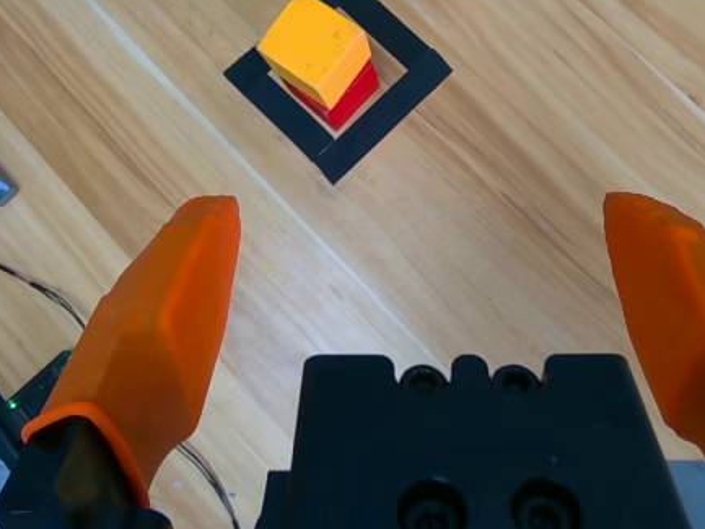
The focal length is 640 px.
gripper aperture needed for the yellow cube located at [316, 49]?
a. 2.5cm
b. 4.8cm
b.
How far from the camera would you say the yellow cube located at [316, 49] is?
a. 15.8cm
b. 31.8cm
b.
